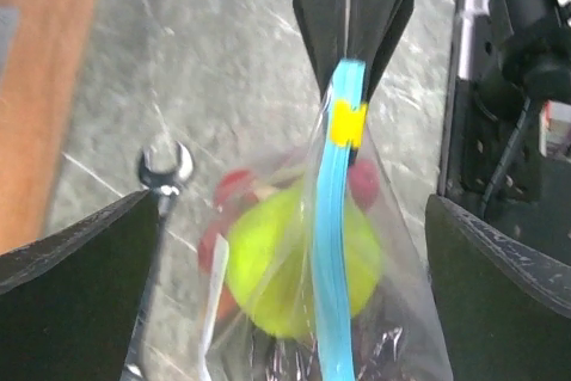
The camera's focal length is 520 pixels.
> What's the spacing between the jaw tips and the blue zip strip located at <349, 73>? Use centimetres.
5.0 cm.
> Figure out whether the wrench located at <163, 183> lies left or right of the hand.
Left.
> How far must you still advance to be level with the wrench located at <163, 183>? Use centimetres.
16.8 cm.
